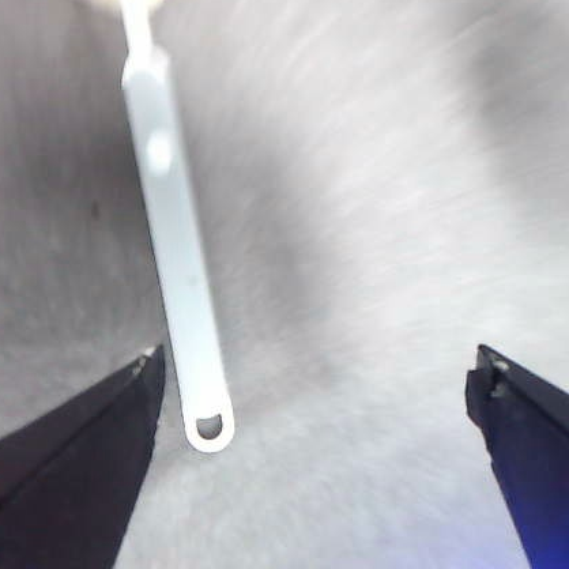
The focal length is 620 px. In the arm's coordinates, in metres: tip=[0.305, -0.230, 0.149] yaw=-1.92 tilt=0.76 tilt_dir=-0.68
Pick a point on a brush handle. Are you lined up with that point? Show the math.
Brush handle: at (176, 236)
Spot straight below the gripper: (220, 419)
Offset right in the picture ≈ -0.025 m
Offset up in the picture ≈ 0.077 m
Picture right, in the arm's axes = (cos(yaw), sin(yaw)) = (cos(-1.92), sin(-1.92)) = (-0.342, -0.940)
Picture up, in the arm's axes = (-sin(yaw), cos(yaw)) = (0.940, -0.342)
Move = offset right × picture right + offset up × picture up = -0.025 × (-0.342, -0.940) + 0.077 × (0.940, -0.342) = (0.081, -0.003) m
Target = tip + move = (0.305, -0.230) + (0.081, -0.003) = (0.386, -0.233) m
Length of the move = √(0.081² + (-0.003)²) = 0.081 m
Lined up (within 0.02 m)? 0.081 ≥ 0.02, so no
